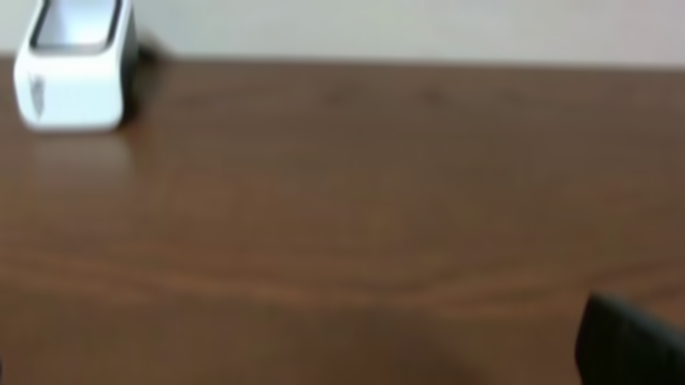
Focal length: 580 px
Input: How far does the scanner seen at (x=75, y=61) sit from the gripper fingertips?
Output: roughly 0.410 metres
